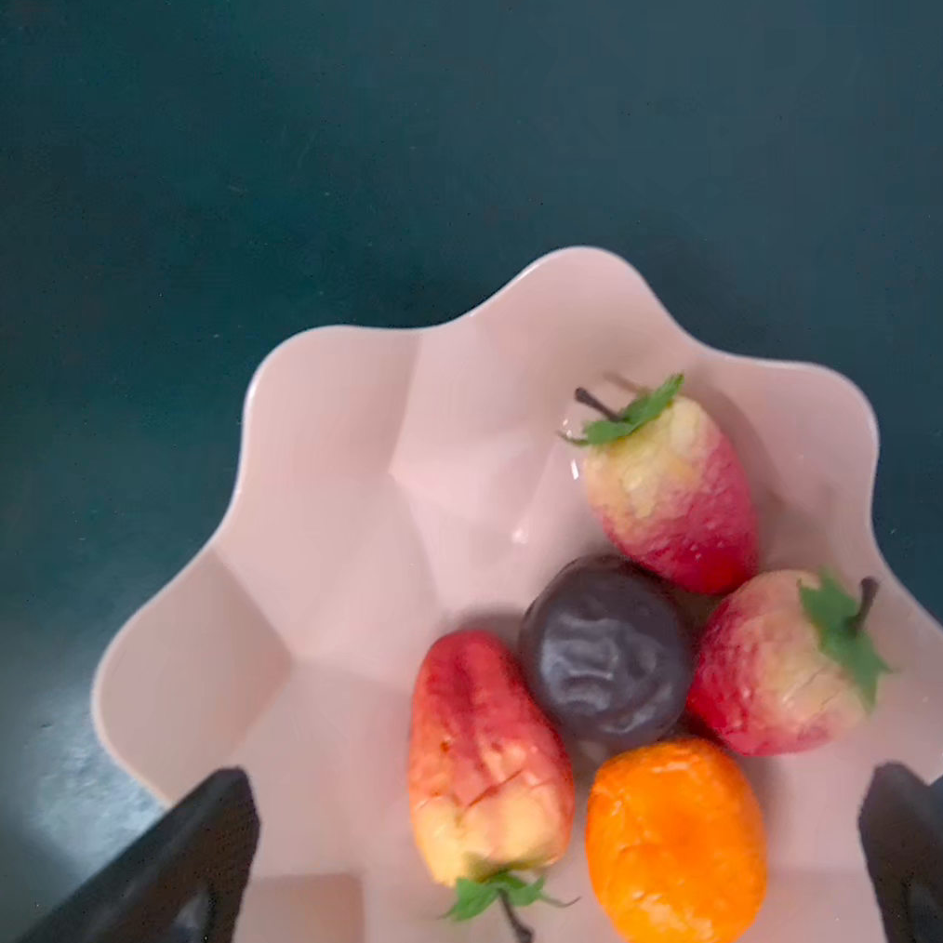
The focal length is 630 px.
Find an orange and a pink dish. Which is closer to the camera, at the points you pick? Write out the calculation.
Orange: at (673, 831), depth ≈ 19.9 cm
Pink dish: at (407, 518), depth ≈ 24.0 cm
Comparison: 19.9 < 24.0
Closer to the camera: orange
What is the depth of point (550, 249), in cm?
27.9
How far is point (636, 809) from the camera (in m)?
0.20
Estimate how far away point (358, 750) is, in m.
0.21
